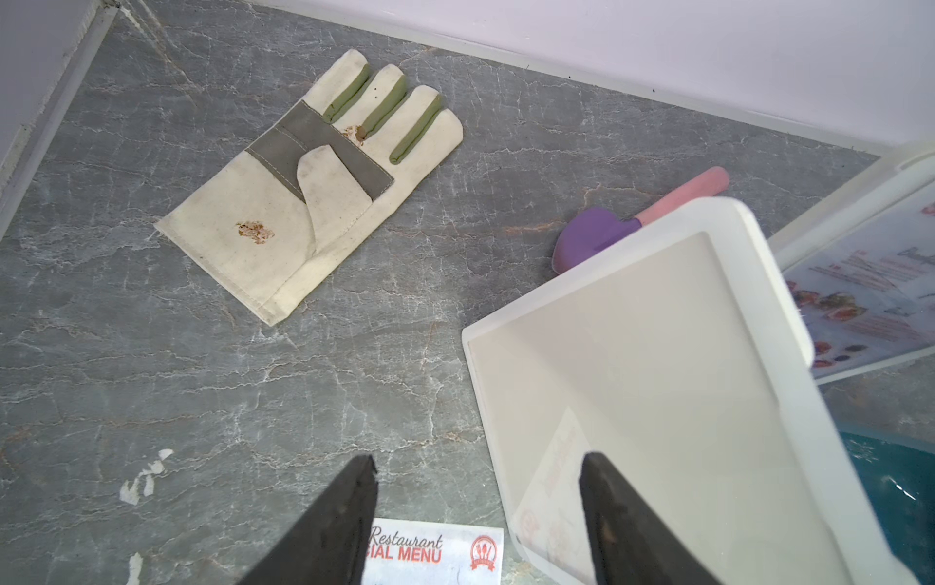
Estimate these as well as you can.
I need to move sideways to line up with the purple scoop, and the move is 0.125 m right.
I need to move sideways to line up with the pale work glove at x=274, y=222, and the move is 0.173 m left.
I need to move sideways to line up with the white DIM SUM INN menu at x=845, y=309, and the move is 0.238 m right.
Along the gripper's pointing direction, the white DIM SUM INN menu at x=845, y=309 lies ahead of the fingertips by 0.117 m.
